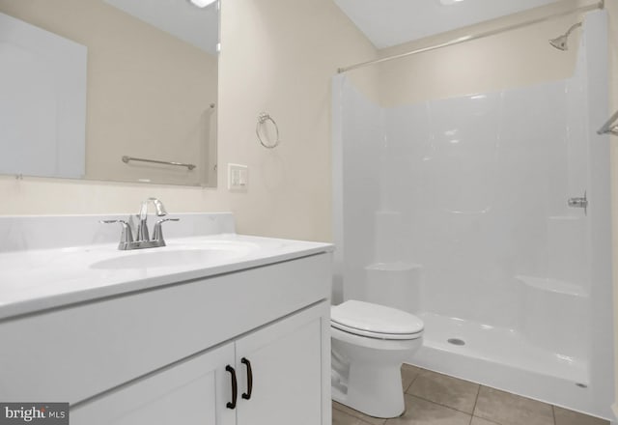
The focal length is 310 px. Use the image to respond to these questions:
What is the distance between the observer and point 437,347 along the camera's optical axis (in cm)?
182

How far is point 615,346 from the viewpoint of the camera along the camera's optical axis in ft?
4.32

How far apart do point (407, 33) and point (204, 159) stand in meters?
2.18

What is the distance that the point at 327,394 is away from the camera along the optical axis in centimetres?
103

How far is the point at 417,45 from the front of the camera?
2.65m

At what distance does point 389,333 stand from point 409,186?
1.52 m

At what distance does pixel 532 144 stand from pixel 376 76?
4.44 feet

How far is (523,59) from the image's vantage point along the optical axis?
7.39ft

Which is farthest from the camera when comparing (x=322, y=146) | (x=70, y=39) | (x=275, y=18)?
(x=322, y=146)

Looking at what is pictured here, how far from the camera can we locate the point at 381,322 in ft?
4.61

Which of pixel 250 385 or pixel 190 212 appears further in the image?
pixel 190 212

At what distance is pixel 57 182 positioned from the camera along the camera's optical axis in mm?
889

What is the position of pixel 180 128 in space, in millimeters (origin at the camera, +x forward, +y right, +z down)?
(1195, -500, -324)

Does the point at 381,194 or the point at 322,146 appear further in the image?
the point at 381,194

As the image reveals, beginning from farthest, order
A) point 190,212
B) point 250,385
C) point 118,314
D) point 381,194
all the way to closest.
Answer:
point 381,194 → point 190,212 → point 250,385 → point 118,314

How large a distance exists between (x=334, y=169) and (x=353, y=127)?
1.30ft

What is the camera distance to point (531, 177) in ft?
6.97

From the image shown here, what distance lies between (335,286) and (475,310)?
1.08m

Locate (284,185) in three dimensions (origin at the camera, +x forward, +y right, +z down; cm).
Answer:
(166, -13, -14)

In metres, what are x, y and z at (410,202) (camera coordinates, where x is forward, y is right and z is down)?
(2.55, 0.84, -0.08)

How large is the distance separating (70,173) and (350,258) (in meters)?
1.59

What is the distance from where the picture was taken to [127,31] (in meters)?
1.04

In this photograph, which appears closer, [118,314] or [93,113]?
[118,314]
